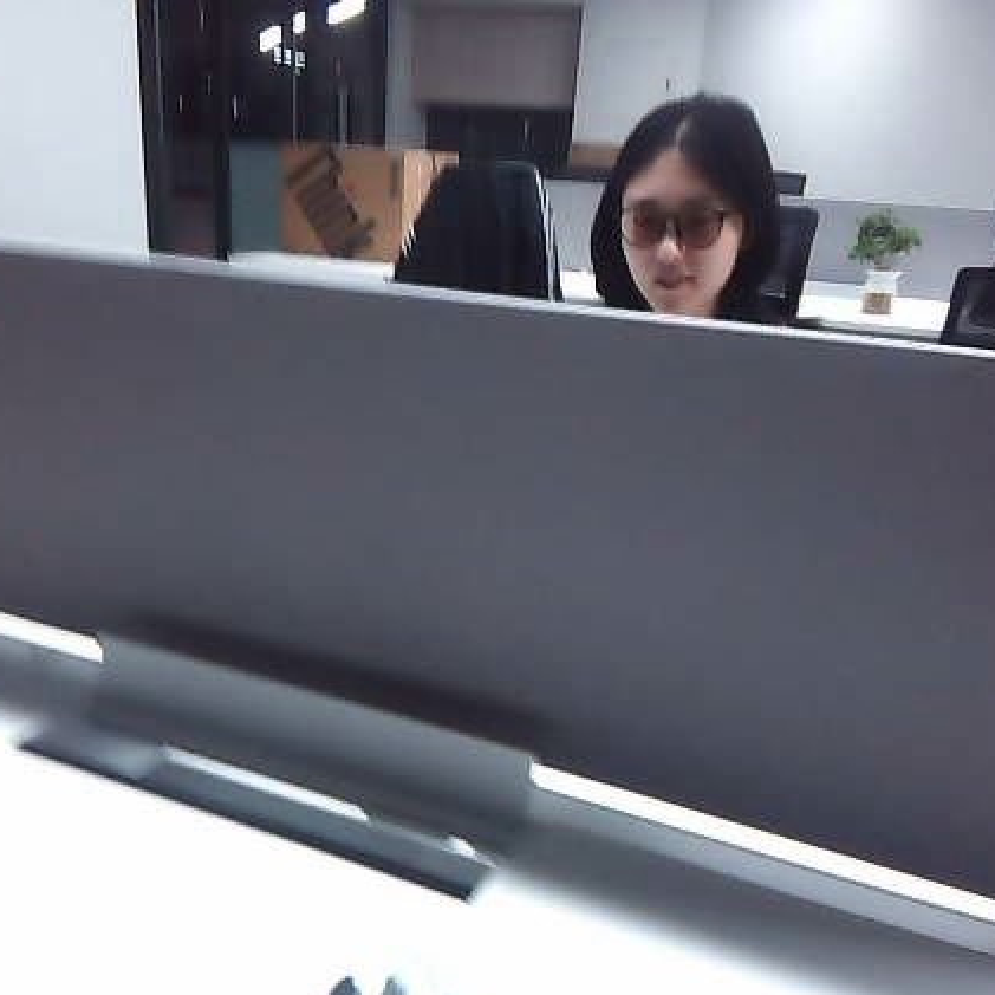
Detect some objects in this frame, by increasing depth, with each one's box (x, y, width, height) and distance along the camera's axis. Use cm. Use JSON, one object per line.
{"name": "sunglasses", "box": [622, 201, 108, 47], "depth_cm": 119.7}
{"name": "cardboard box", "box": [281, 142, 178, 120], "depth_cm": 413.0}

